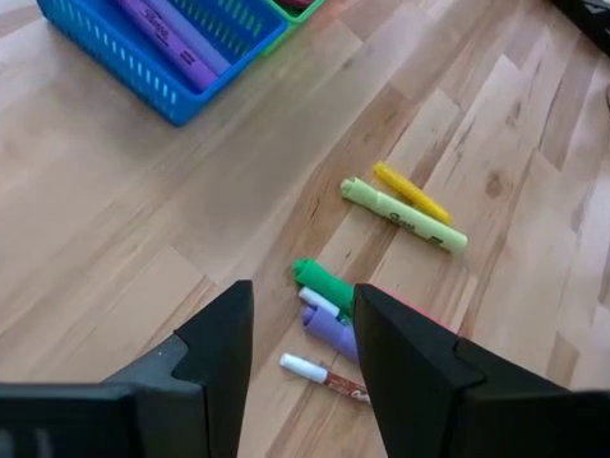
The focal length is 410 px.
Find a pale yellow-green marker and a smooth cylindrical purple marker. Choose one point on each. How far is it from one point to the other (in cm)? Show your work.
Pale yellow-green marker: at (444, 236), depth ≈ 35.0 cm
Smooth cylindrical purple marker: at (323, 325), depth ≈ 28.4 cm
Difference in the image plane ≈ 12.6 cm
Depth difference = 35.0 − 28.4 = 6.6 cm
Distance = √(difference in the image plane² + depth difference²) = √(12.6² + 6.6²) = 14.2 cm
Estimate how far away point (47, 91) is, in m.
0.280
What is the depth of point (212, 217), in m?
0.294
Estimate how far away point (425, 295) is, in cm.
34.2
